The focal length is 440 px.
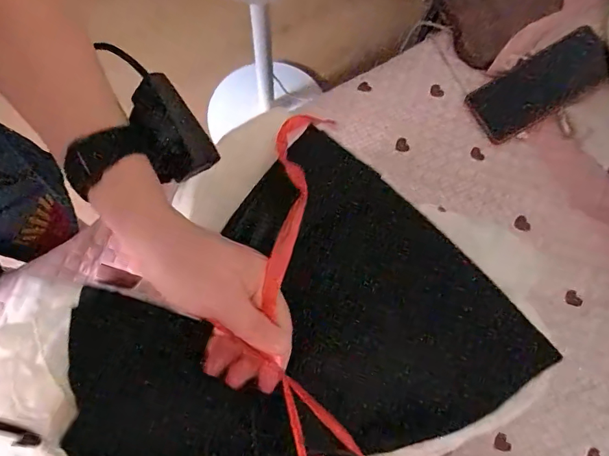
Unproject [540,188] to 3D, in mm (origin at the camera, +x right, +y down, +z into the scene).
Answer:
(292, -49, 576)

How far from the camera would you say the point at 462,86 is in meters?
0.602

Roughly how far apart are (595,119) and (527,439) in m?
0.381

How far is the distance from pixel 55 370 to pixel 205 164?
0.189 meters

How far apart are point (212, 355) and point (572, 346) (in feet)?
1.463

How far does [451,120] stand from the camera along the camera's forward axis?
0.598 metres

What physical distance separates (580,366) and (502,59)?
0.387m

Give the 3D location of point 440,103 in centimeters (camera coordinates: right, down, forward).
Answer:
(17.8, -16.5, 60.2)

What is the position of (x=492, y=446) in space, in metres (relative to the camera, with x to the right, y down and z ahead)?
(0.203, 0.239, 0.499)

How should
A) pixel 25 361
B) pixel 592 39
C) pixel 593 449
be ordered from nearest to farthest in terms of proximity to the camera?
pixel 25 361 < pixel 593 449 < pixel 592 39

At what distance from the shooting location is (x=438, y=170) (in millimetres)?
587

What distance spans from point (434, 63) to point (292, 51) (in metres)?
0.766

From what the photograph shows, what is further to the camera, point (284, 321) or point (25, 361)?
point (25, 361)

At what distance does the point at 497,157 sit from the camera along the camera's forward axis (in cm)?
58.7

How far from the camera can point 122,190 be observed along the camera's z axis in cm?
25.4

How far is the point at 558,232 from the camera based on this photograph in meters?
0.563

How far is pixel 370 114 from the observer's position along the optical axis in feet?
1.993

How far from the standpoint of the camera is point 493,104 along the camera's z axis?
0.595m

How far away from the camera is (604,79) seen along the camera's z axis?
56.2 centimetres

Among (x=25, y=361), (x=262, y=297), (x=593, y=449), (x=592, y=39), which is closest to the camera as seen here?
(x=262, y=297)

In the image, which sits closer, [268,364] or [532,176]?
[268,364]

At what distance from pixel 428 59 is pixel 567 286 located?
339mm

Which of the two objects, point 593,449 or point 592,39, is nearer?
point 593,449
